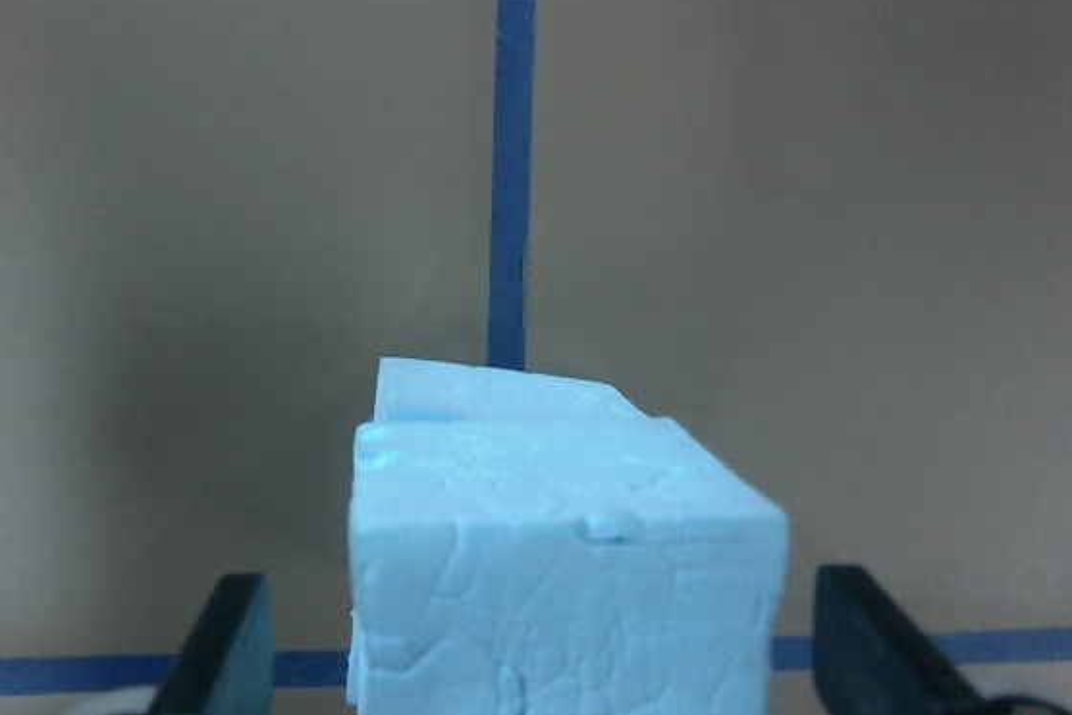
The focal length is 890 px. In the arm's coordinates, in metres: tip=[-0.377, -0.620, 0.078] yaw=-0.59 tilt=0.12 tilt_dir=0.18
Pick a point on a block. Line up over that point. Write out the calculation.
Block: pixel (565, 569)
Going straight down, the gripper lands at: (535, 590)
Error right in the image ≈ -0.001 m
Error up in the image ≈ 0.016 m
Image right, in the arm's axes = (cos(yaw), sin(yaw)) = (cos(-0.59), sin(-0.59)) = (0.831, -0.556)
Image up, in the arm's axes = (-sin(yaw), cos(yaw)) = (0.556, 0.831)
Move = error right · image right + error up · image up = -0.001 · (0.831, -0.556) + 0.016 · (0.556, 0.831) = (0.008, 0.014) m
Target = tip + move = (-0.377, -0.620) + (0.008, 0.014) = (-0.369, -0.606) m
Length of the move = √(0.008² + 0.014²) = 0.016 m
Already lined up (within 0.02 m)? 0.016 < 0.02, so yes
